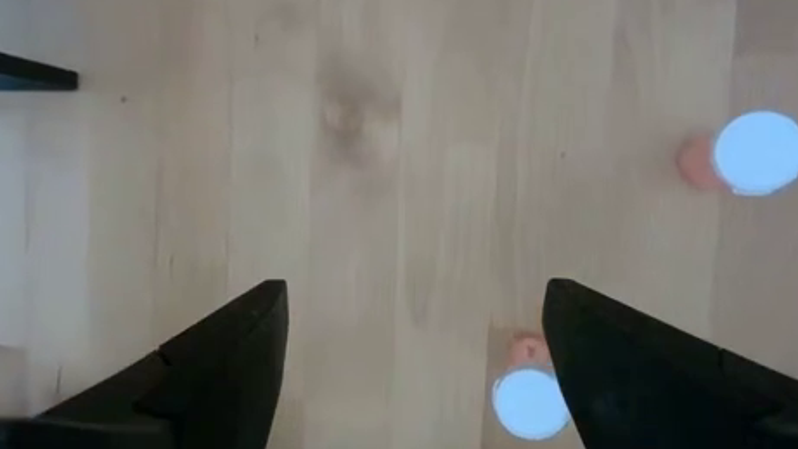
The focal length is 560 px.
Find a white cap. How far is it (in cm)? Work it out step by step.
Location: (762, 148)
Opposite edges: (761, 111), (761, 195)
Apparent size = 195 - 111 = 84 px
Physical size ≈ 2.7 cm
Depth = focal length · physical size / apparent size = 560 · 2.7 / 84 = 18.0 cm
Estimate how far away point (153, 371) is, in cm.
7.0
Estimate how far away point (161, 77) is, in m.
0.306
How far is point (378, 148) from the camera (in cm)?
27.6
